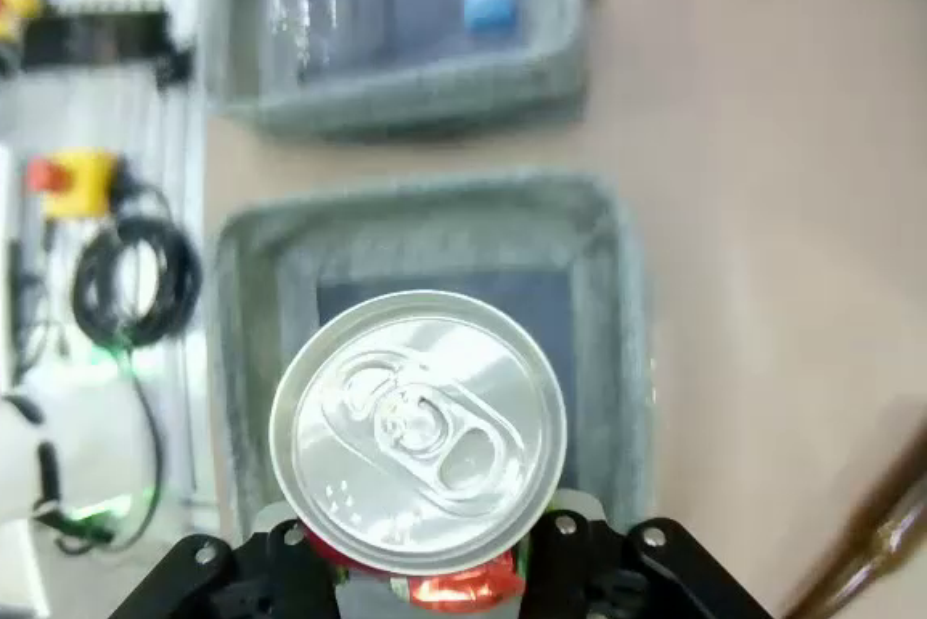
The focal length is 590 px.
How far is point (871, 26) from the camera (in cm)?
29.3
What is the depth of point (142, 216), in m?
0.57
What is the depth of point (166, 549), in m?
0.56
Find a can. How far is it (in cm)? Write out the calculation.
Position in the image: (418, 414)
Endpoints: (270, 434), (566, 434)
Apparent size = 566 - 270 = 296 px
Physical size ≈ 5.3 cm
Depth = focal length × physical size / apparent size = 590 × 5.3 / 296 = 10.6 cm
